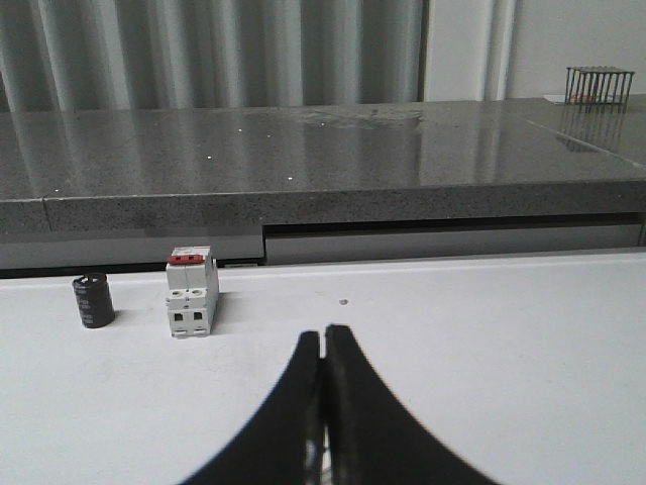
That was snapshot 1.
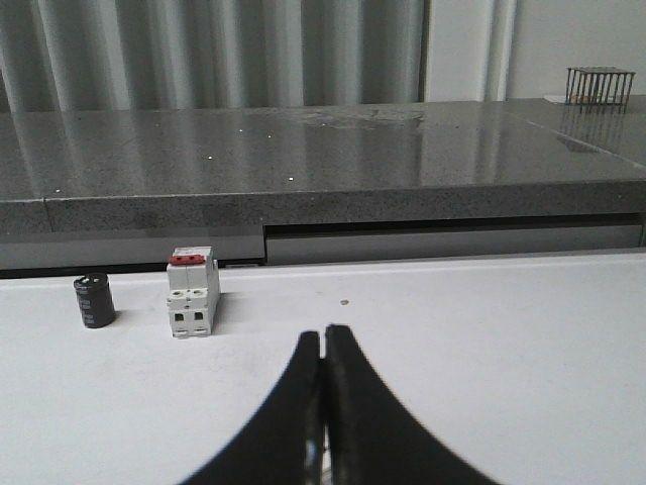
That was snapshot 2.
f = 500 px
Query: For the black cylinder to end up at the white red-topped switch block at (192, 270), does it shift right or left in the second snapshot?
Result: Right
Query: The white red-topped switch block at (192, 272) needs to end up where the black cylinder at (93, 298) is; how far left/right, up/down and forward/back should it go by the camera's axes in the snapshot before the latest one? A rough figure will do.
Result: Left by 0.10 meters; down by 0.03 meters; forward by 0.01 meters
